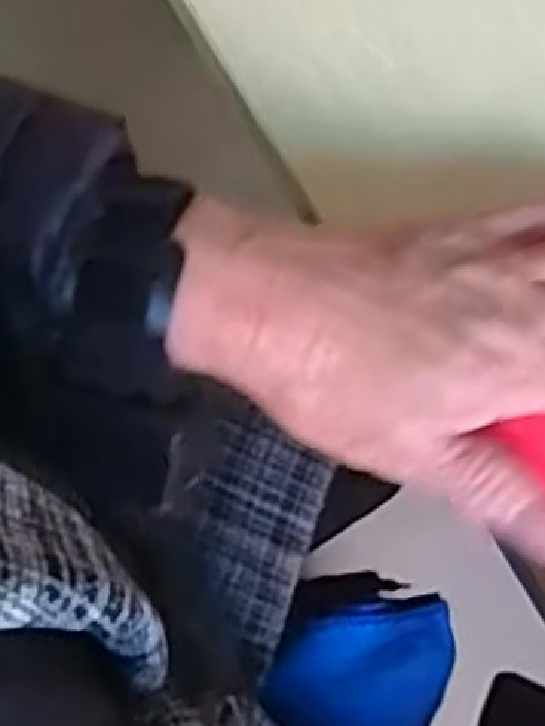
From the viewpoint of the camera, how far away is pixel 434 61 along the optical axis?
17.35 inches

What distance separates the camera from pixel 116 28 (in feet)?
3.478

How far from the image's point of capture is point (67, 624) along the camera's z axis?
0.201m

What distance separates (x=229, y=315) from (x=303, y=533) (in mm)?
229

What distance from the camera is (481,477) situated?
1.057 feet

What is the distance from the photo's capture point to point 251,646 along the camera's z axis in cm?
50.4

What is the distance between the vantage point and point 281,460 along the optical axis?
520 mm

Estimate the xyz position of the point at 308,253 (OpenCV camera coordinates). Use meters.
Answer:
(0.011, -0.034, 0.329)

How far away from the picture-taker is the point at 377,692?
59.7 centimetres

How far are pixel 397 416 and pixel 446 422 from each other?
0.015 meters

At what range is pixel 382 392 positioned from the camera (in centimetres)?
31.6

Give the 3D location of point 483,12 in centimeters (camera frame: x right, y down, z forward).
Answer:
(9.3, -15.4, 44.7)

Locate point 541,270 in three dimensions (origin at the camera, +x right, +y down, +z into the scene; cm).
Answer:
(8.8, -3.0, 34.2)

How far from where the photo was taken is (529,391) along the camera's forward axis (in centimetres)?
32.7

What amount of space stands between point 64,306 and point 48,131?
0.051 meters
